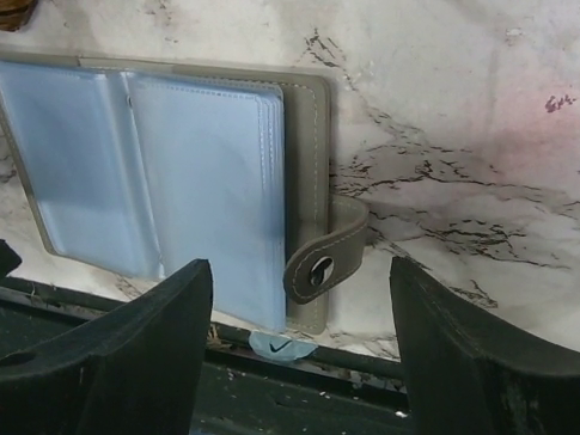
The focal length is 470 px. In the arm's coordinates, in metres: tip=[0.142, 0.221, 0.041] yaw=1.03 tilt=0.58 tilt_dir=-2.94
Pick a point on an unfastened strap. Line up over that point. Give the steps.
Unfastened strap: pixel (328, 259)
Where the gripper would land: (331, 233)
Offset right in the picture ≈ 0.011 m
Offset up in the picture ≈ 0.008 m, after correcting for the viewing angle (in raw pixels, the point is below the landing spot)
Picture right, in the arm's axes = (cos(yaw), sin(yaw)) = (cos(1.03), sin(1.03)) = (0.515, 0.857)
Picture up, in the arm's axes = (-sin(yaw), cos(yaw)) = (-0.857, 0.515)
Move = offset right × picture right + offset up × picture up = 0.011 × (0.515, 0.857) + 0.008 × (-0.857, 0.515) = (-0.001, 0.014) m
New position = tip + move = (0.142, 0.221) + (-0.001, 0.014) = (0.141, 0.235) m
Length of the move = √((-0.001)² + 0.014²) = 0.014 m
Lined up already (within 0.02 m)? 0.014 < 0.02, so yes
